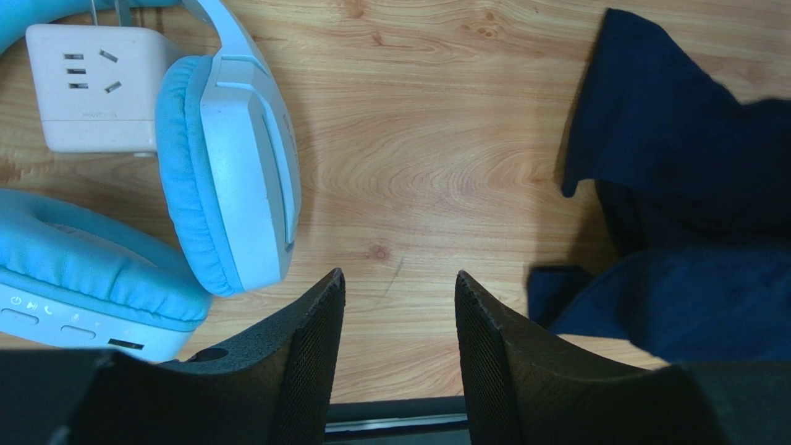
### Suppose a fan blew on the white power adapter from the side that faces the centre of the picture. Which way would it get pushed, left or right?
left

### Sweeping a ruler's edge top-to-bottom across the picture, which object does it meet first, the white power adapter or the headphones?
the white power adapter

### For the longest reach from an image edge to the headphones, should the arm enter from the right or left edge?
right

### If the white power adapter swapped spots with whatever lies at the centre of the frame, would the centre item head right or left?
left

